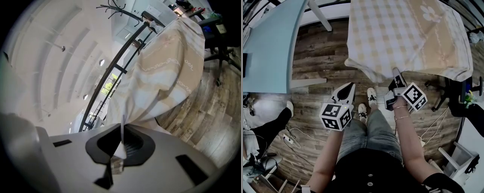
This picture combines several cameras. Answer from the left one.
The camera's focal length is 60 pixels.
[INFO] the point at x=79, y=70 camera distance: 343.7 centimetres
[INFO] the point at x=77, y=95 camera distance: 455.9 centimetres
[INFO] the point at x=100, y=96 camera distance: 691.1 centimetres
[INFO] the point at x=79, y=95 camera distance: 478.3 centimetres
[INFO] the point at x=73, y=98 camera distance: 418.2 centimetres
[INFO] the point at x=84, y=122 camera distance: 105.1 centimetres
